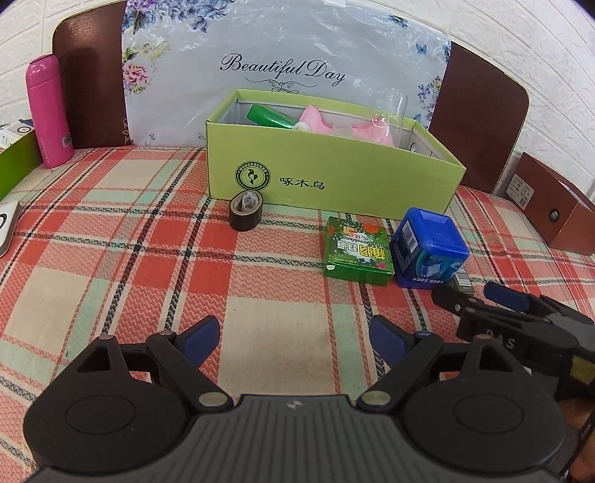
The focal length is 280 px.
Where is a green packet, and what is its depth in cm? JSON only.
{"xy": [356, 249], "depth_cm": 24.0}
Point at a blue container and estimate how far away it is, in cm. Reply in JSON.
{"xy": [428, 249], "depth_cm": 20.7}
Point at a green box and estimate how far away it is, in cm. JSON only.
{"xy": [364, 178], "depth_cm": 27.1}
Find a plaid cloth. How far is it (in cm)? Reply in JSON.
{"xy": [122, 245], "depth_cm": 22.5}
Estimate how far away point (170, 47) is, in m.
0.280
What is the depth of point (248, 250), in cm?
24.6
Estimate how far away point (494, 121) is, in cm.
35.8
